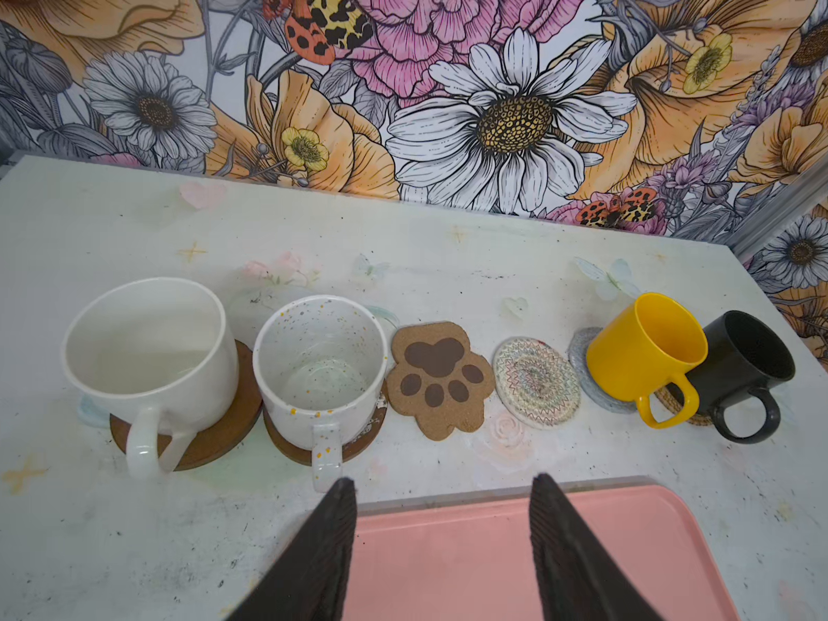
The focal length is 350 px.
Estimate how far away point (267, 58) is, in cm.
39.4
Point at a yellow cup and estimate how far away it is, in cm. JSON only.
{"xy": [649, 348], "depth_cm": 33.7}
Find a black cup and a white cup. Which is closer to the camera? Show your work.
Black cup: pixel (735, 376), depth ≈ 37.0 cm
White cup: pixel (148, 352), depth ≈ 25.8 cm
Depths: 25.8 < 37.0
Closer to the camera: white cup
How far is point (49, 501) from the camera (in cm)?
24.4
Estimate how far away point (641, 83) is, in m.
0.463
